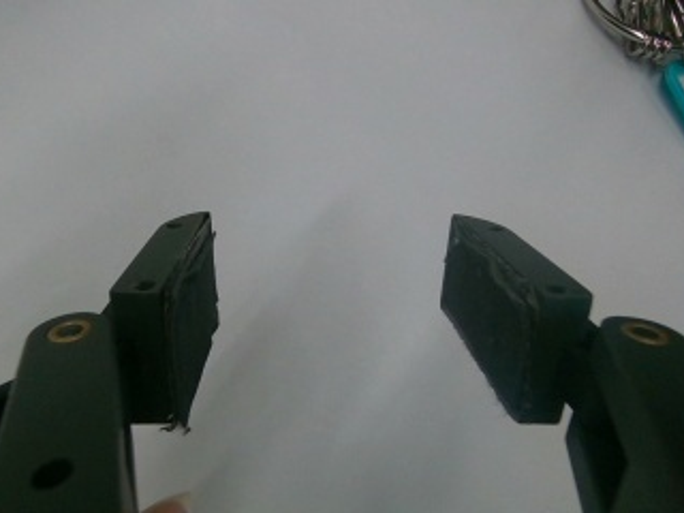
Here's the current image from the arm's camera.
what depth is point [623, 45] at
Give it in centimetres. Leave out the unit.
20.8

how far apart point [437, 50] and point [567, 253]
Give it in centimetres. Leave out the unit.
9.6

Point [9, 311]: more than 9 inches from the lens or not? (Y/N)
N

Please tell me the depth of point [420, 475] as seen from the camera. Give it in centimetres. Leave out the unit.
14.1

